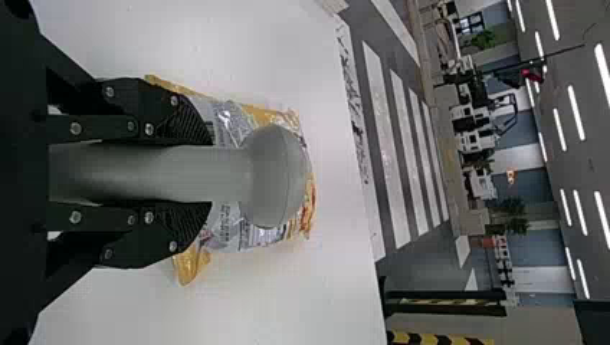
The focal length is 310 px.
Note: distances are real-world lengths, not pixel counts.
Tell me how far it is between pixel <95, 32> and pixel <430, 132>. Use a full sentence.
Between pixel <95, 32> and pixel <430, 132>, the distance is 6.29 m.
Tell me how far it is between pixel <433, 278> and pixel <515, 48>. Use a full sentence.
Between pixel <433, 278> and pixel <515, 48>, the distance is 12.74 m.
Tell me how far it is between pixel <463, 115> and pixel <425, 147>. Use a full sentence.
Between pixel <463, 115> and pixel <425, 147>, the distance is 4.12 m.
